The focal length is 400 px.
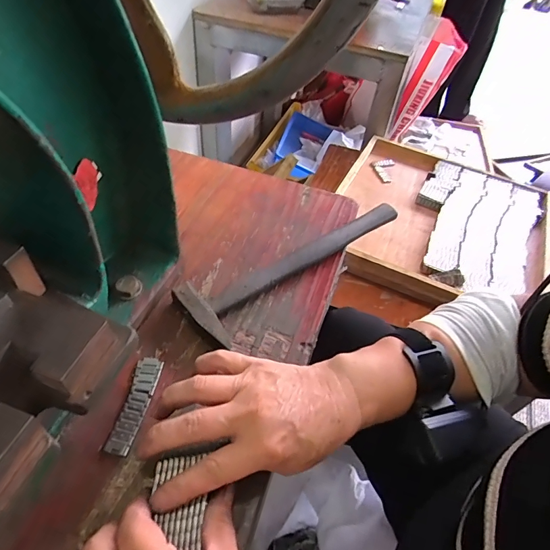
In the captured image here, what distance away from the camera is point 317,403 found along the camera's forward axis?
10.60 inches

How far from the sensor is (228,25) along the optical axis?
0.920m

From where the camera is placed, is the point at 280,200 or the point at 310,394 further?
the point at 280,200

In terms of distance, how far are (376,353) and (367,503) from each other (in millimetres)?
517

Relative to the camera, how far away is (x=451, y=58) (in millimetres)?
1433

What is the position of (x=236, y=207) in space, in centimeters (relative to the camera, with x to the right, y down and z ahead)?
(-4.6, -8.1, 47.5)

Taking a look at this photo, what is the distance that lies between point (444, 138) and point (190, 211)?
5.618 ft

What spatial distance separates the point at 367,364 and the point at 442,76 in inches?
61.55

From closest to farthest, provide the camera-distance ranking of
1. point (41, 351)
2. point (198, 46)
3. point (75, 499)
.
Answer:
point (41, 351)
point (75, 499)
point (198, 46)

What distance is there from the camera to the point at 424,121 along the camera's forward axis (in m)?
1.961

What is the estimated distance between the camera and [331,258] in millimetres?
423

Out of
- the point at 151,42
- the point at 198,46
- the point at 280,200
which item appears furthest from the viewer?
the point at 198,46

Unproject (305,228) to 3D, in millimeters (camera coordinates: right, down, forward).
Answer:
(35, -54, 463)

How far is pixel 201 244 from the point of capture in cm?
43.2

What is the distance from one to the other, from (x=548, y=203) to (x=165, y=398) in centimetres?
87.5

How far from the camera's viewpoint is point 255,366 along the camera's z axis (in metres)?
0.287

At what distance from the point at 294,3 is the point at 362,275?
690 millimetres

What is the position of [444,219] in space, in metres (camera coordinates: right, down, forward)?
(0.339, -0.110, 0.792)

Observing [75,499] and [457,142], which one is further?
[457,142]

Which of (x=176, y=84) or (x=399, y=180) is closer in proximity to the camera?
(x=176, y=84)

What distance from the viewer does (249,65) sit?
1033 mm

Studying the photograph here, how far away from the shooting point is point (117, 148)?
1.041 feet

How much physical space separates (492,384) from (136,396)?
0.292 metres
